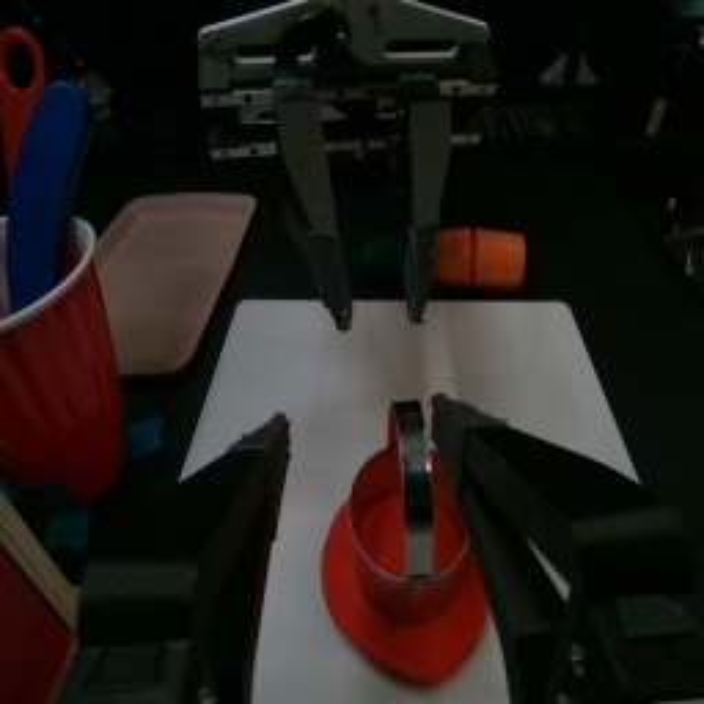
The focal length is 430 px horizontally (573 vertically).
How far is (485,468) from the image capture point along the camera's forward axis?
107mm

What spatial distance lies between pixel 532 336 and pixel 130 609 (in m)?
0.316

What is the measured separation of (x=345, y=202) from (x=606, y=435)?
31.3 centimetres

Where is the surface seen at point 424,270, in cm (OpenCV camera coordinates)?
(3.7, -3.1, 21.6)

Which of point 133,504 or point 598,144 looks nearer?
point 133,504

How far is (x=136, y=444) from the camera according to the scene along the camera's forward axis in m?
0.284

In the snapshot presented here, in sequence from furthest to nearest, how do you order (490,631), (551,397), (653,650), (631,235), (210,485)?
(631,235) > (551,397) > (490,631) > (210,485) > (653,650)

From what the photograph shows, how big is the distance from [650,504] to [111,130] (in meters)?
0.738

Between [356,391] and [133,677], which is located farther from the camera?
[356,391]

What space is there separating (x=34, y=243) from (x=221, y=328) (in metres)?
0.140

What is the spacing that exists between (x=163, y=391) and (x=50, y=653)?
150 millimetres

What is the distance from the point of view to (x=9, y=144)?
0.803ft

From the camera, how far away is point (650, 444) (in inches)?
10.48

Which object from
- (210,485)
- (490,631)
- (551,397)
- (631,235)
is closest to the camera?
(210,485)

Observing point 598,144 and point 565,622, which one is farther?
point 598,144

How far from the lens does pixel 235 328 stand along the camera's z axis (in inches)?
13.93

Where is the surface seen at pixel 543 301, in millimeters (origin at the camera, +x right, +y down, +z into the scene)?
(159, -32, 355)

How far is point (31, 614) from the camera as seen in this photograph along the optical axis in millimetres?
179

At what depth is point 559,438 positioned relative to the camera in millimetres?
271

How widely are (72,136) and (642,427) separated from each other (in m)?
0.367

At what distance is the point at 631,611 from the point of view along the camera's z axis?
0.231 feet

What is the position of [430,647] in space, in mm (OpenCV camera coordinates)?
(36, 102, 196)

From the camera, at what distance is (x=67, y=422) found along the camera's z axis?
230 mm
